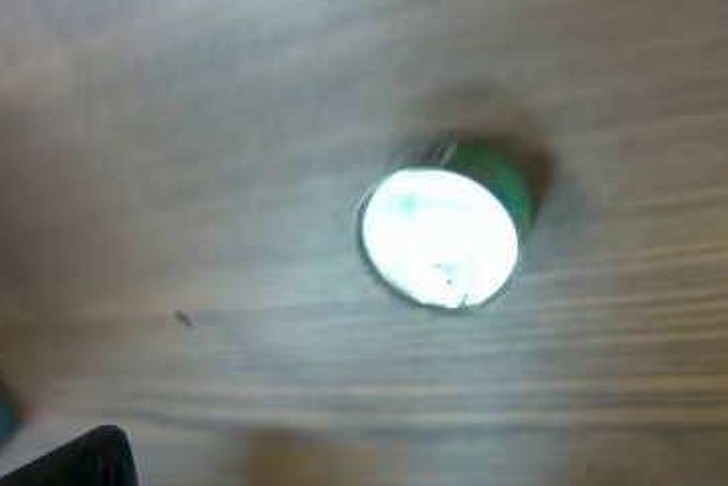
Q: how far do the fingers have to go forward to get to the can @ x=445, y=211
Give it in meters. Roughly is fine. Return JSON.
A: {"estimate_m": 0.17}
